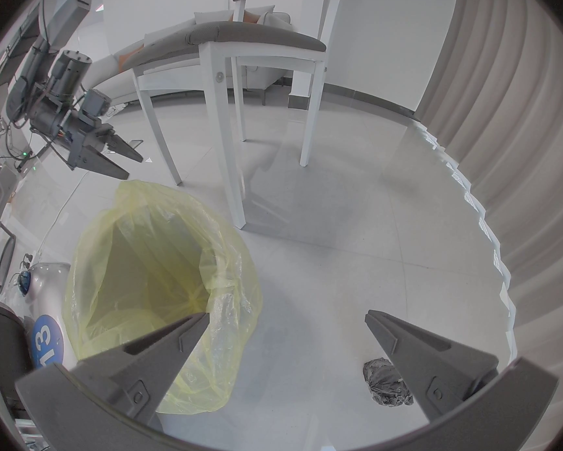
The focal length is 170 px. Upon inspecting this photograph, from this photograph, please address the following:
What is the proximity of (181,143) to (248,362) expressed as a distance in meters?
0.95

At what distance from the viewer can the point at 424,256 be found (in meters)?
0.44

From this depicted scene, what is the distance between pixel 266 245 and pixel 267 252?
0.073 feet

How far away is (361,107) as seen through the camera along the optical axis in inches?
49.69

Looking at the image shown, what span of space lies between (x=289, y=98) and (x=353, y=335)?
130.4cm

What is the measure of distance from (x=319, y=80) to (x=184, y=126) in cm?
87.2

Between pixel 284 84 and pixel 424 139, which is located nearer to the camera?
pixel 424 139

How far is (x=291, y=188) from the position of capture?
57.4cm

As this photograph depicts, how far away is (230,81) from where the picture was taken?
3.044ft

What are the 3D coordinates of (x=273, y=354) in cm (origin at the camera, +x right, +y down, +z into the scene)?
(-1.9, 27.1, 30.1)

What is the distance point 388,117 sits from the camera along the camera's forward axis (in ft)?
4.03

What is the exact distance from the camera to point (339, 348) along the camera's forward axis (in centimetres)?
30.6

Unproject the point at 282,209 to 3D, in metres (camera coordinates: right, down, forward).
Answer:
(0.004, -0.050, 0.518)

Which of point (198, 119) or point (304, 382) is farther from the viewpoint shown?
point (198, 119)

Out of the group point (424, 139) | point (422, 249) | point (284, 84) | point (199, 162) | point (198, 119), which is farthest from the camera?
point (284, 84)

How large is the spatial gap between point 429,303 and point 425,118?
181.1 cm

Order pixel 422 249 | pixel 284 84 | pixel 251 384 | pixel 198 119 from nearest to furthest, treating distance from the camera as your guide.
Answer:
pixel 251 384 < pixel 422 249 < pixel 198 119 < pixel 284 84

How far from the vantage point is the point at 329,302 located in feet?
1.20

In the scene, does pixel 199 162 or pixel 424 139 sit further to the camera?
pixel 424 139

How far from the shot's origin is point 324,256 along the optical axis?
43.4 centimetres

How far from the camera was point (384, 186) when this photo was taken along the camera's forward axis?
24.58 inches

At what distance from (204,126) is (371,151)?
94.6 cm

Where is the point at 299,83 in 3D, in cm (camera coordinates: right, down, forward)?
(11.1, -93.1, 91.6)
